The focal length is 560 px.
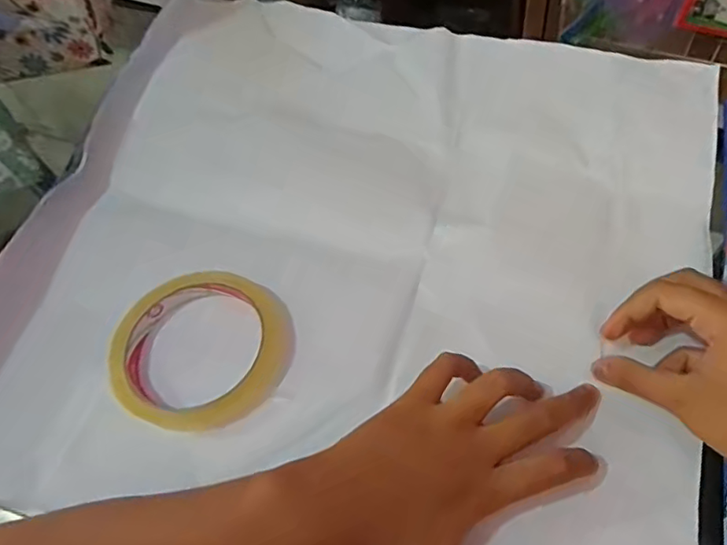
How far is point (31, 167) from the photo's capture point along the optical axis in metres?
0.42

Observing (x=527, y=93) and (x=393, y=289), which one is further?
(x=527, y=93)

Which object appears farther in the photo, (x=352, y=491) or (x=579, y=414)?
(x=579, y=414)

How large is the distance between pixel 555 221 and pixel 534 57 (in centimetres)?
14.3

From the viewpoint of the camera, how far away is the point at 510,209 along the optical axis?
36.4 centimetres

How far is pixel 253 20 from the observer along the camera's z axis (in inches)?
18.79

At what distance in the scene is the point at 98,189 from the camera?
0.41 meters

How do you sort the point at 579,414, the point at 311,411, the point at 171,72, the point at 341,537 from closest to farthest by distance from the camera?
the point at 341,537 < the point at 579,414 < the point at 311,411 < the point at 171,72

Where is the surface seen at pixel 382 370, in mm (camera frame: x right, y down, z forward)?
(13, 57, 320)

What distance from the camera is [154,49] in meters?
0.46

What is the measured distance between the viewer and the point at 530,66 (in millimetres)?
414

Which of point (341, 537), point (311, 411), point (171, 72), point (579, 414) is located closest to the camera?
point (341, 537)

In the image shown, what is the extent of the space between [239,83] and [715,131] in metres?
0.36

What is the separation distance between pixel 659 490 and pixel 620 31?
1.14m

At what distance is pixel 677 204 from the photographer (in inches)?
13.59

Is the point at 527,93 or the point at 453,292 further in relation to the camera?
the point at 527,93

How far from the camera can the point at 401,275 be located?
0.34 m

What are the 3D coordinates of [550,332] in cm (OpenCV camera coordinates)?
(11.0, 3.5, 31.5)

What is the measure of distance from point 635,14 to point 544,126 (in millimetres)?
921

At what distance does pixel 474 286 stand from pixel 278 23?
0.919 ft

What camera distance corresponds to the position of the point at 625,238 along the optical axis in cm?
33.8

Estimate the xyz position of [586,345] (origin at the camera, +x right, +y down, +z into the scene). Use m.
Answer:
(0.129, 0.042, 0.306)

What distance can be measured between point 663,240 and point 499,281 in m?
0.11
